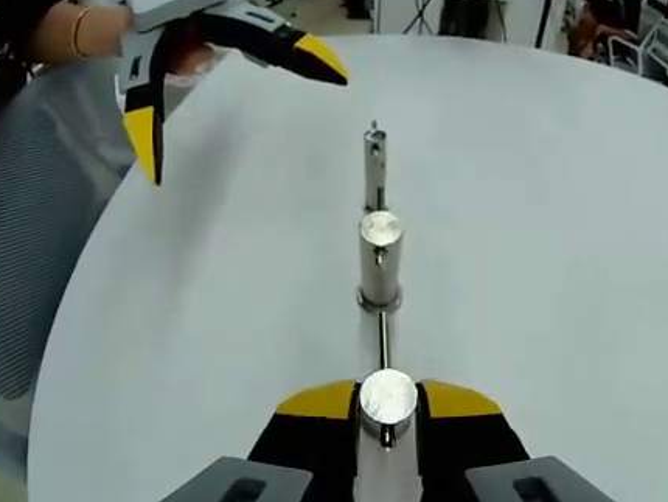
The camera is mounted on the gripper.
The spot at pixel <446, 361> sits 17 cm from the camera.
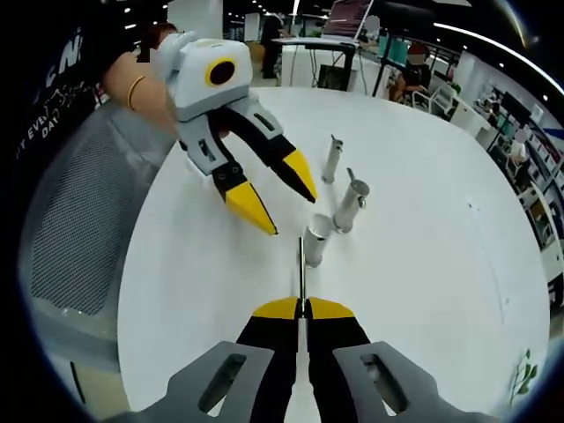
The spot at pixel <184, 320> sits 14 cm from the camera.
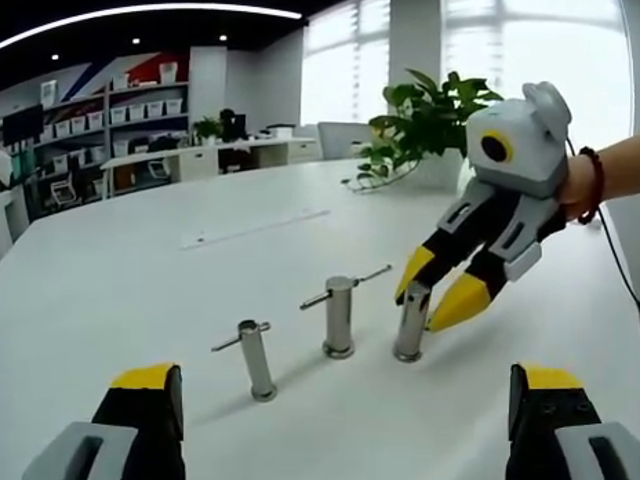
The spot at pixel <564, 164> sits 16 cm from the camera.
